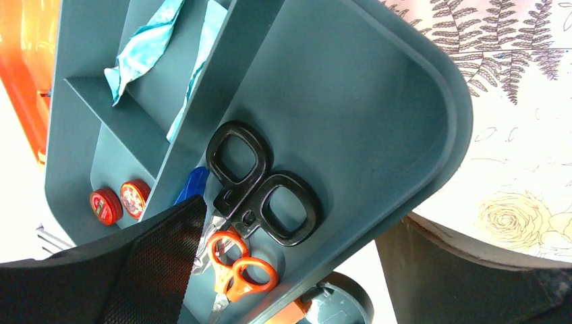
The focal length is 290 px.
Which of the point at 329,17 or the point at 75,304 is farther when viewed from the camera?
the point at 329,17

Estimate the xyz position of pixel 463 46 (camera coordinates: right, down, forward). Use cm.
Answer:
(10.0, -6.8, 16.6)

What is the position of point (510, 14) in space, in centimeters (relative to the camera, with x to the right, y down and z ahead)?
(11.7, -7.9, 15.2)

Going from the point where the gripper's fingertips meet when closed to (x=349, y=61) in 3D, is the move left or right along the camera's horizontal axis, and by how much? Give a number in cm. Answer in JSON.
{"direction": "right", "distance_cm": 2.5}

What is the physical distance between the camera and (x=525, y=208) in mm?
174

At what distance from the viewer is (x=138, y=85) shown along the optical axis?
0.180 meters

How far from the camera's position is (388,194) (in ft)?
0.378

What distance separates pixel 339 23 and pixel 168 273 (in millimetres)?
115

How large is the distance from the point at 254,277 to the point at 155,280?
0.077 m

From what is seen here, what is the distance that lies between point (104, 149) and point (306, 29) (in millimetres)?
157

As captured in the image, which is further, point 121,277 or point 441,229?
point 441,229

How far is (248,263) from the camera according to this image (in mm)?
157

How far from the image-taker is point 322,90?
5.01 inches

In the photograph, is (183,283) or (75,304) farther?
(183,283)

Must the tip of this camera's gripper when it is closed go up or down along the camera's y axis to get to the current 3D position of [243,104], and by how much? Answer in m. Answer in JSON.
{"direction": "up", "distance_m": 0.049}

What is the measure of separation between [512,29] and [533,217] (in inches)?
4.31

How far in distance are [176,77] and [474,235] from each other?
0.698ft

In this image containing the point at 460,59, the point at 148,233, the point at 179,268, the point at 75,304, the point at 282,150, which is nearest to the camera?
the point at 75,304

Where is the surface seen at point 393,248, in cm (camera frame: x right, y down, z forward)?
(4.2, 3.3, 11.7)

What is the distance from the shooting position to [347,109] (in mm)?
124

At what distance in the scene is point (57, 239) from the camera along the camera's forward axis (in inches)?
22.65

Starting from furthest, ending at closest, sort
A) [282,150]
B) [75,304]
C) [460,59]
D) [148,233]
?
[460,59], [282,150], [148,233], [75,304]

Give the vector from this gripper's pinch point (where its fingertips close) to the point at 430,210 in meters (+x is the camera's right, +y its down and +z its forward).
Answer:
(0.100, 0.013, 0.053)

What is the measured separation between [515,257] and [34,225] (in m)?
0.811

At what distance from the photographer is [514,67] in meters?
0.157

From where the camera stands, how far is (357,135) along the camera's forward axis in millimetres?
125

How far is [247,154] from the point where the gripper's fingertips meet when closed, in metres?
0.032
